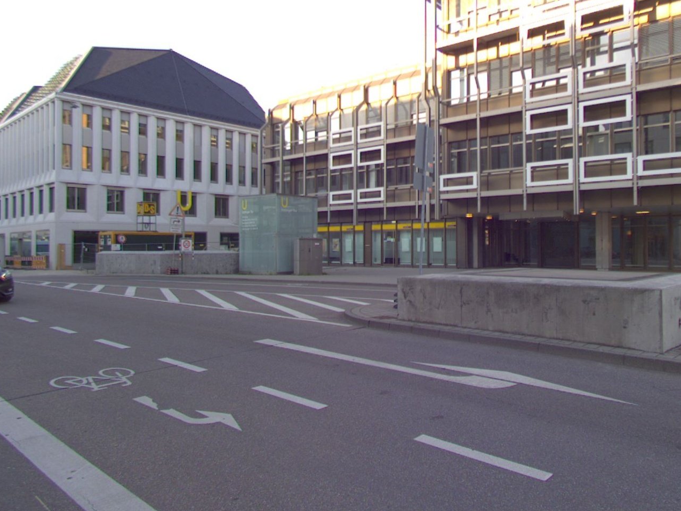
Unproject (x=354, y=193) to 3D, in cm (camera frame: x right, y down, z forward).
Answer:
(101, -403, 3566)

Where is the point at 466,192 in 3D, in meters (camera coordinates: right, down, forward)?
(6.87, -3.34, 28.35)

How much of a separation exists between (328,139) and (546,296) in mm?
32058

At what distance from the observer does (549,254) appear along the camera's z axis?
35744 mm

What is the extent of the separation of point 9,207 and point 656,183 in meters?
52.9

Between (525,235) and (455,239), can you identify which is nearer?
(455,239)

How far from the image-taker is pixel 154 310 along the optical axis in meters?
11.8

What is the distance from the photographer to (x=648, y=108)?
2222 centimetres

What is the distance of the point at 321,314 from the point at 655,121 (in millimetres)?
21279

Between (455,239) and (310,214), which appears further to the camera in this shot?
(455,239)

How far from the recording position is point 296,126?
41.5m

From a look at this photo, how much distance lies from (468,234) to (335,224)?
1059 cm

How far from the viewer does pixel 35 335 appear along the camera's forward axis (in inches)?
347

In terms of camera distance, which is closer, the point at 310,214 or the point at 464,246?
the point at 310,214

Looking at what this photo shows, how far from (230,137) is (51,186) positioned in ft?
52.8

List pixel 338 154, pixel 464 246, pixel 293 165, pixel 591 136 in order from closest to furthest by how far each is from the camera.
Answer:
1. pixel 591 136
2. pixel 464 246
3. pixel 338 154
4. pixel 293 165

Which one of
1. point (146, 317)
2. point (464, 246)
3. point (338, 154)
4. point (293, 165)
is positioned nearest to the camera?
point (146, 317)

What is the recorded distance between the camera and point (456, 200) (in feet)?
94.3

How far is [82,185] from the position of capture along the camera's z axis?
43.3 m

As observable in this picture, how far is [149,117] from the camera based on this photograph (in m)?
46.8

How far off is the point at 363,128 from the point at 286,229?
10.9 meters

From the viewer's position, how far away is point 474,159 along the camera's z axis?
31.4 metres

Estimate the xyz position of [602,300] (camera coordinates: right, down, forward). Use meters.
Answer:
(3.13, 0.52, 6.14)
